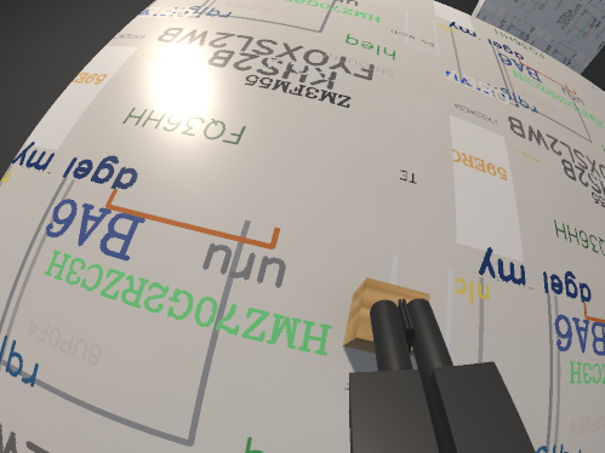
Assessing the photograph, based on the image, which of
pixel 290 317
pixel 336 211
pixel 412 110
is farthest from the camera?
pixel 412 110

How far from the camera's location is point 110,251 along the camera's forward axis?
0.626 feet

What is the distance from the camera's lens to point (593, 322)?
0.677 ft

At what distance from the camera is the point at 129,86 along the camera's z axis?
10.20 inches

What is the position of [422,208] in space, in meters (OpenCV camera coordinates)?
(0.085, -0.013, 0.233)

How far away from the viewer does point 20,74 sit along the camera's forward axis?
1.196 meters

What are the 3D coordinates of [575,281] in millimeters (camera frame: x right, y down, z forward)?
(231, 44, 223)

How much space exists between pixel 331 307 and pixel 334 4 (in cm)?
37.3

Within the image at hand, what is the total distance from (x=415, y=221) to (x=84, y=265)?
0.723ft

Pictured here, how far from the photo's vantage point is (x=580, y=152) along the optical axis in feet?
1.026

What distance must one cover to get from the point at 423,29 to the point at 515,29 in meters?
1.159

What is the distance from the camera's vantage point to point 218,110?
0.254 m

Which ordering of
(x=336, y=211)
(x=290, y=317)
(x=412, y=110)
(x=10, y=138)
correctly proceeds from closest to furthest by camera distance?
(x=290, y=317)
(x=336, y=211)
(x=412, y=110)
(x=10, y=138)

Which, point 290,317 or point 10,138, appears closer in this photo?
point 290,317

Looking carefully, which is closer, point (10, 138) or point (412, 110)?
point (412, 110)

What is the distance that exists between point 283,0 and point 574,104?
1.415ft

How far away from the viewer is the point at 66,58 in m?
1.257

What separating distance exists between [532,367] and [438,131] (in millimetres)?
208

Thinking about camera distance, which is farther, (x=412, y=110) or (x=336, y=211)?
(x=412, y=110)

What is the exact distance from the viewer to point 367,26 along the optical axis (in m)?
0.351

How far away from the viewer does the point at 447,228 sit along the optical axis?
0.750 ft

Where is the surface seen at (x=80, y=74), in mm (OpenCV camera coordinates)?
(-218, -149, 264)

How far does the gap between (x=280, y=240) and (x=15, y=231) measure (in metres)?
0.195
